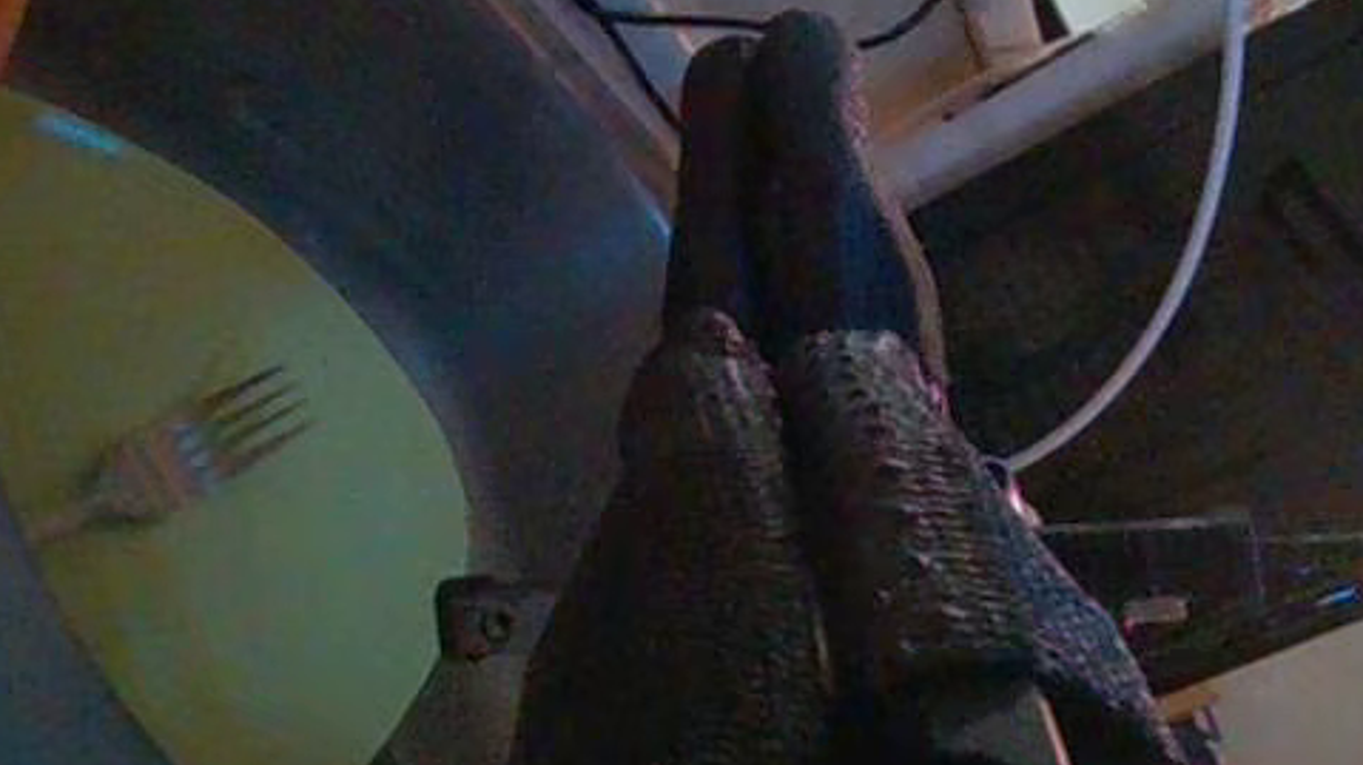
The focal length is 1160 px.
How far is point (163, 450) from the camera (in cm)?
34.0
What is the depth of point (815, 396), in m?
0.080
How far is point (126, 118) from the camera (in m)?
0.452
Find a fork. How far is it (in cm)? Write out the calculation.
Location: (211, 439)
Edge pixels: (144, 428), (187, 505)
Size in pixels = √((187 - 144)² + (505 - 428)²) = 88 px
Real size ≈ 2.6 cm
Distance = focal length · real size / size in pixels = 1160 · 2.6 / 88 = 34.3 cm
